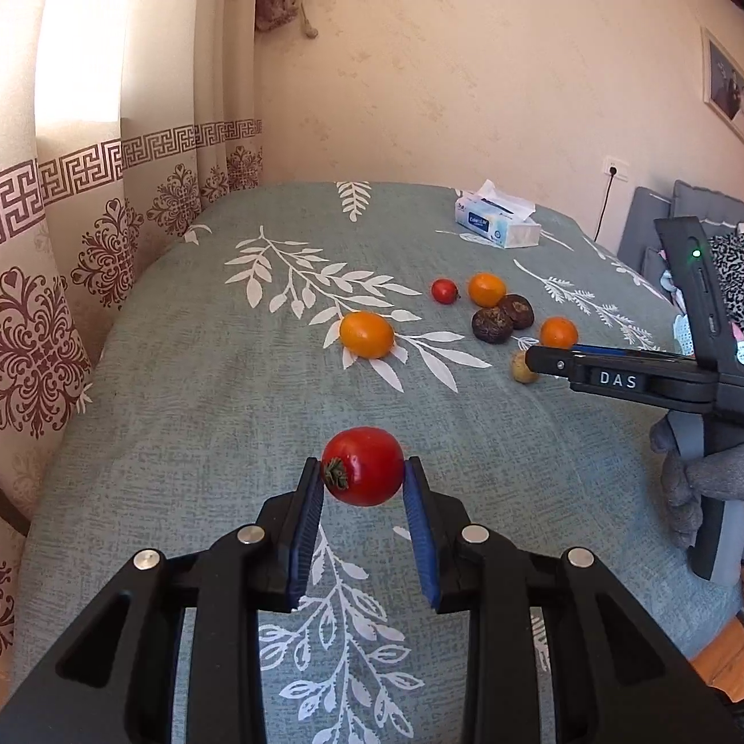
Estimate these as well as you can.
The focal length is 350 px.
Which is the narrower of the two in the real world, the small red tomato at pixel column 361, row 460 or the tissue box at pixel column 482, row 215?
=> small red tomato
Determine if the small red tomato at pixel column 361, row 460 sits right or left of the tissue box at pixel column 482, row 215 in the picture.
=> left
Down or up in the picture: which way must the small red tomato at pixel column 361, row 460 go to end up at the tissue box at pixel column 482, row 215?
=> up
